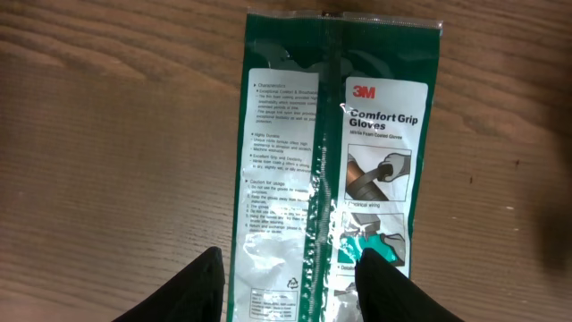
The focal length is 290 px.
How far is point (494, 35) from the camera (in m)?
0.21
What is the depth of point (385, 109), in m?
0.20
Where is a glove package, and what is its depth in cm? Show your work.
Pixel: (340, 71)
Opposite edges: (238, 163), (419, 177)
Size in the image = sqrt((419 - 238)**2 + (177 - 163)**2) = 182 px
Real size ~ 13.3 cm
Distance = focal length * real size / size in the image = 290 * 13.3 / 182 = 21.2 cm
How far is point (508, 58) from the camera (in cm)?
21.6
